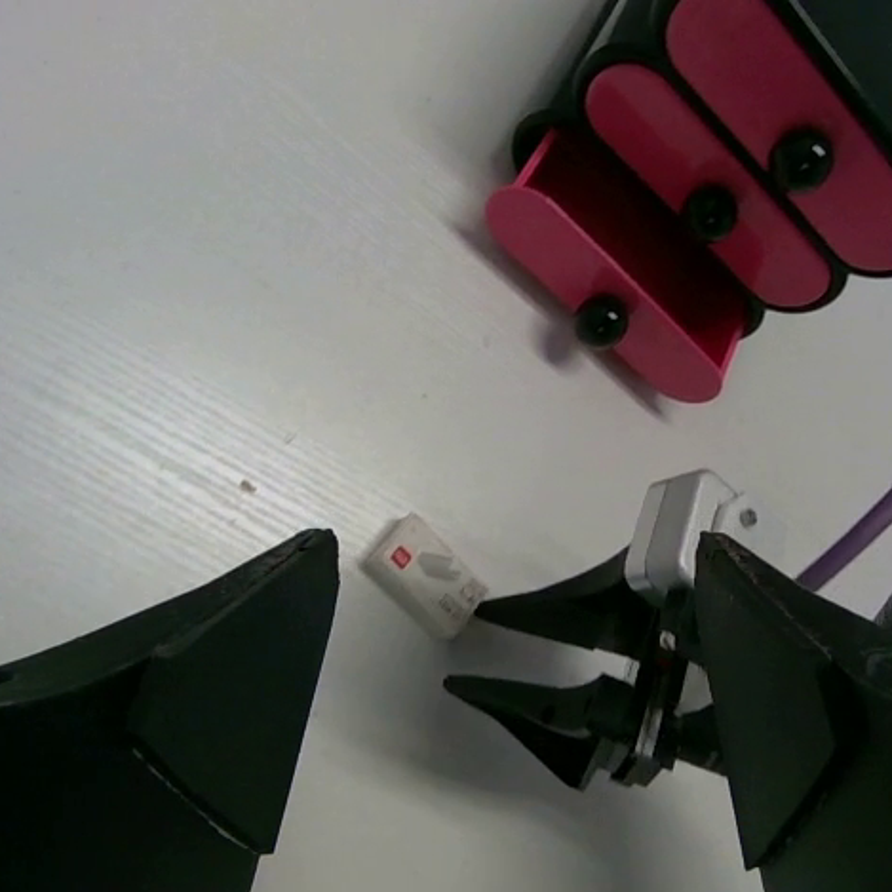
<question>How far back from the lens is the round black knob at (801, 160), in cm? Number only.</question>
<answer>35</answer>
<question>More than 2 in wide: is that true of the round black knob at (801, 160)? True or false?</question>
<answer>False</answer>
